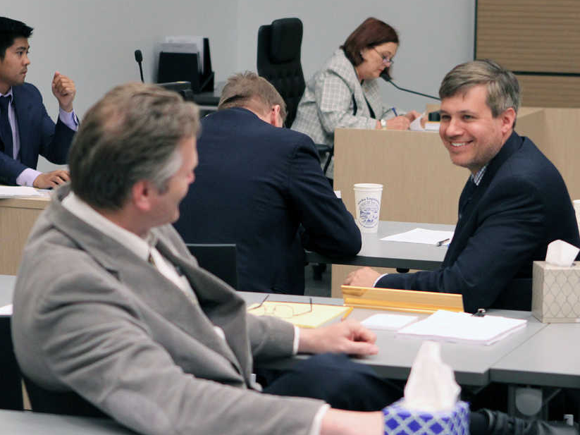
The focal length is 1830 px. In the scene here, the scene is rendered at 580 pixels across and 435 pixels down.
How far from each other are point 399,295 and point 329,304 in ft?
0.68

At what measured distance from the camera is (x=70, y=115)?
25.8ft

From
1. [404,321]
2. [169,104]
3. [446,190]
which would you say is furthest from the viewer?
[446,190]

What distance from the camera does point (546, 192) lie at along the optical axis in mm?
4605

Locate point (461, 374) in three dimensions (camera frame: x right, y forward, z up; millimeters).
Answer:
(317, 3373, -289)

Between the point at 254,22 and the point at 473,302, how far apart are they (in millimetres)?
11499

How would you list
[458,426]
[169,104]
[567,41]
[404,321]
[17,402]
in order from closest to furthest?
[458,426] → [169,104] → [17,402] → [404,321] → [567,41]

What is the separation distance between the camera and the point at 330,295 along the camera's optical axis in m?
9.43

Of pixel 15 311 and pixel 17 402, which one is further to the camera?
pixel 17 402

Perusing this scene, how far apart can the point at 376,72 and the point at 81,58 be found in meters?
2.11

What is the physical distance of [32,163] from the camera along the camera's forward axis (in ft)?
26.0

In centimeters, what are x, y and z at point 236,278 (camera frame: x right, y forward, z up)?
(-14, 473, -16)

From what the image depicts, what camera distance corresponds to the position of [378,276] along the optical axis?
5.10 meters

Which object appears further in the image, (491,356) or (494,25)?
(494,25)

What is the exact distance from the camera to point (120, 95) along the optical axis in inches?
106

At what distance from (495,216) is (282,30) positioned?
6.32 meters

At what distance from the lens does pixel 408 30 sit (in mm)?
15047

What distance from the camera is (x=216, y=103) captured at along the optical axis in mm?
12338

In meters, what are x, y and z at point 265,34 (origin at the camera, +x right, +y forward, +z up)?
(-0.14, 10.73, 1.07)

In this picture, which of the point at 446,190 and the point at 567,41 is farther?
the point at 567,41

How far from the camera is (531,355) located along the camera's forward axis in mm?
3590

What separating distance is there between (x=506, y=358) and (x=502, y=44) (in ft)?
36.3

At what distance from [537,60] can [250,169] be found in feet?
30.4
